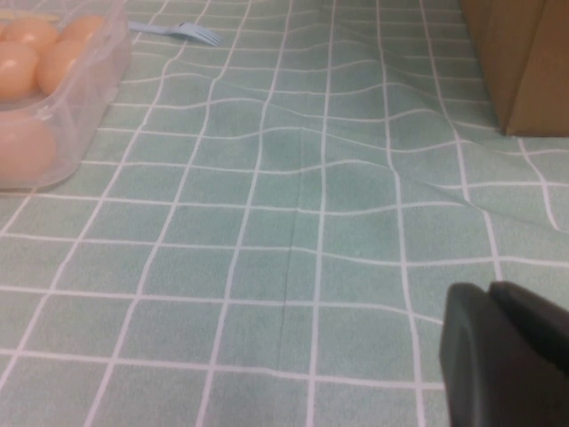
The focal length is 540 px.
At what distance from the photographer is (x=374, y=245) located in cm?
30.0

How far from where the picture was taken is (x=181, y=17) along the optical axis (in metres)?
0.572

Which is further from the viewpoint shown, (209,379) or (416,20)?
(416,20)

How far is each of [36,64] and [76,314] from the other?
0.731ft

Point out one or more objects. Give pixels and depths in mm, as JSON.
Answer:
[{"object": "brown cardboard box", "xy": [524, 62], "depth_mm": 348}]

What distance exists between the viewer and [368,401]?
22.8 centimetres

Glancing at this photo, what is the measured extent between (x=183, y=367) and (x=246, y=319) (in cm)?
3.8

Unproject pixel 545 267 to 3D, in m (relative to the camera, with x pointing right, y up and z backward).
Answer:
(0.137, -0.024, -0.277)

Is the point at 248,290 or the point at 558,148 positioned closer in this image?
the point at 248,290

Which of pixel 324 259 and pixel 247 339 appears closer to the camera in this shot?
pixel 247 339

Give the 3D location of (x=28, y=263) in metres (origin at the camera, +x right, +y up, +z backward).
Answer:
(-0.139, -0.025, -0.302)

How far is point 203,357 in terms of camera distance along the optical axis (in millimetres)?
250

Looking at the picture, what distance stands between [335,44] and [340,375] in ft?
1.141

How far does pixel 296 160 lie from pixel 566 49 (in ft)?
0.598

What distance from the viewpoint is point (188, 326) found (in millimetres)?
263

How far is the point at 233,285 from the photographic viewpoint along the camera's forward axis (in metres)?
0.284

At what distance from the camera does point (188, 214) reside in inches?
12.93

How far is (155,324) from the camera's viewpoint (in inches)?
10.47
